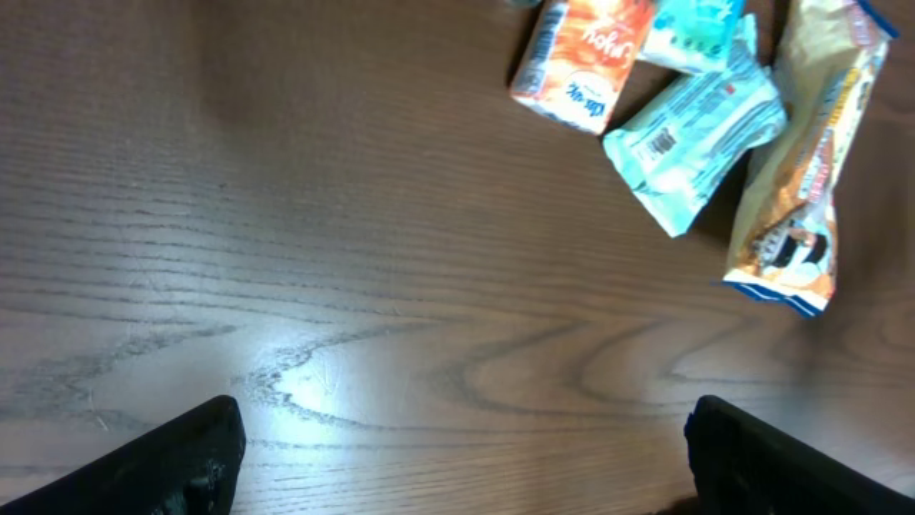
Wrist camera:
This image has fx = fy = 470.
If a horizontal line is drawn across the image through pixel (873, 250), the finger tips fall below it.
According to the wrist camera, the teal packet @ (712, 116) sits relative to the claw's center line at 0.027 meters up.
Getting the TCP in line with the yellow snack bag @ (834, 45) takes 0.230 meters right and 0.066 meters up.
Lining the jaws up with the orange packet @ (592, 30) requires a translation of 0.065 meters right and 0.073 meters up.
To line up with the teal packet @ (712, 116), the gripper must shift right.
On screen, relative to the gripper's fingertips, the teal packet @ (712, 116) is higher.
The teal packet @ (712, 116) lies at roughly 0.275 meters from the camera.
